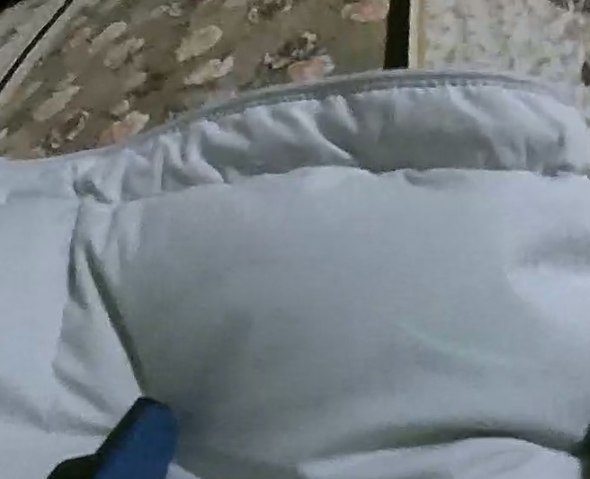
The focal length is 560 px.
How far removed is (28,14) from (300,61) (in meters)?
0.52

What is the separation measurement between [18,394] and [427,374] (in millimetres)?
123

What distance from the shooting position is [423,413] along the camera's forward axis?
12.5cm

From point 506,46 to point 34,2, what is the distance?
0.67m

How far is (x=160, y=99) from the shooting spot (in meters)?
0.37

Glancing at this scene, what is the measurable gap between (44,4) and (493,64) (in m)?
0.62

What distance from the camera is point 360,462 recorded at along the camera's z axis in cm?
12.4

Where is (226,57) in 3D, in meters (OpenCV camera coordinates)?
(-0.052, -0.131, 0.384)

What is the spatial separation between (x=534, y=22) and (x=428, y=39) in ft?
0.25

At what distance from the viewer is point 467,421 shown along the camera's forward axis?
0.402 ft

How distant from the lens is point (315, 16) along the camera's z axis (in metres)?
0.39

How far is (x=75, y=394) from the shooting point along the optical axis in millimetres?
157

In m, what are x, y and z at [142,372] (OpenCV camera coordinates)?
(-0.046, 0.039, 0.156)

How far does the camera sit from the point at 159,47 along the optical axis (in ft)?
1.41

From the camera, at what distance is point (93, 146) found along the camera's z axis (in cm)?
36.4

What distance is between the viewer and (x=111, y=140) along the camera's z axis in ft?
1.18

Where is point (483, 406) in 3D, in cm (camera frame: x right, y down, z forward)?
(4.4, 4.0, 12.3)
